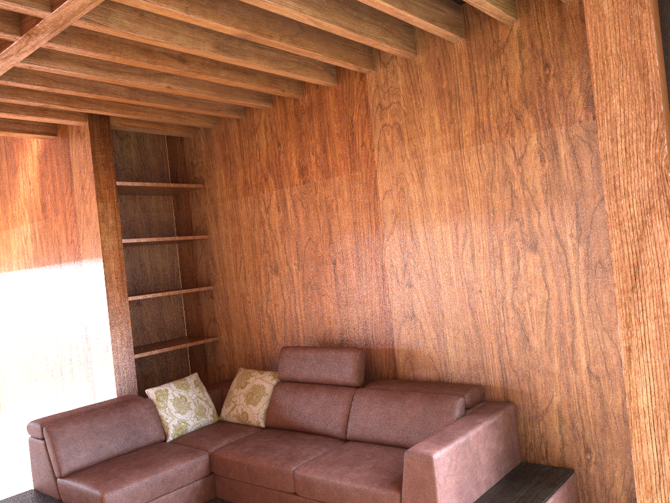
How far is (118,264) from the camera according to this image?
147 inches

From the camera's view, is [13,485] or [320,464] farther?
[13,485]

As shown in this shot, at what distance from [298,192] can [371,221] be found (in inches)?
24.0

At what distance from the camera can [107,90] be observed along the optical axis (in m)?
3.22

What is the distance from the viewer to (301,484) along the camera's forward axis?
107 inches

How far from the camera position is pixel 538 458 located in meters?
2.80

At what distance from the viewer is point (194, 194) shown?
4.40m

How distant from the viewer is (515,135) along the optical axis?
2772 mm

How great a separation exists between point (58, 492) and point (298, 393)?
1333 mm

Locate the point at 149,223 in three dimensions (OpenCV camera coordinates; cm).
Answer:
(-148, -24, 441)

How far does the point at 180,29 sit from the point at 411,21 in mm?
1043

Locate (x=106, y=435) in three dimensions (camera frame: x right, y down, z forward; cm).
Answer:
(-130, 99, 319)

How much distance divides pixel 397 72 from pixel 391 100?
0.50 ft

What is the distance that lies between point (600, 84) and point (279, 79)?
2.74 meters

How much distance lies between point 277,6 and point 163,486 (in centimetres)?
233

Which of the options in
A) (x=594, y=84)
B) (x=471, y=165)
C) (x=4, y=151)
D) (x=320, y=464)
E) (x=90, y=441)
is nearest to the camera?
(x=594, y=84)

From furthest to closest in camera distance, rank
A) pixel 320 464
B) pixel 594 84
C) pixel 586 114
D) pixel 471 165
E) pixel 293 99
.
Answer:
pixel 293 99 → pixel 471 165 → pixel 320 464 → pixel 586 114 → pixel 594 84

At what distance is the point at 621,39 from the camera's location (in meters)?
0.94

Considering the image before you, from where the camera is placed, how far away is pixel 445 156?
302cm

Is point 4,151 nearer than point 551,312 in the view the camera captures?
No

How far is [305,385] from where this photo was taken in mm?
3396

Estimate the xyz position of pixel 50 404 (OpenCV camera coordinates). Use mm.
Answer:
(-2173, 1105, 4290)

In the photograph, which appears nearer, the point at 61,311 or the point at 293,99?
the point at 293,99
